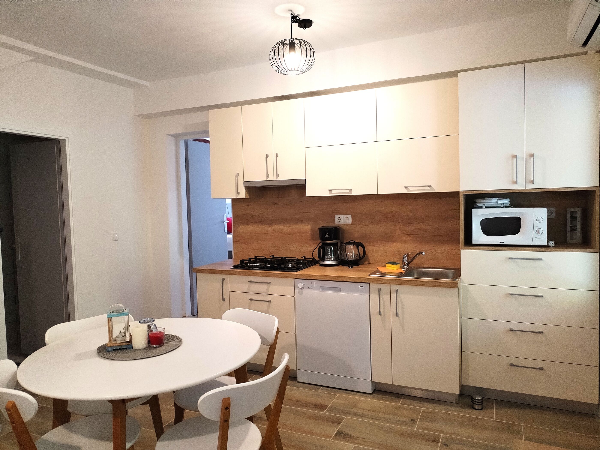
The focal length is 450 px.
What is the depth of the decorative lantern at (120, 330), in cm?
206.9
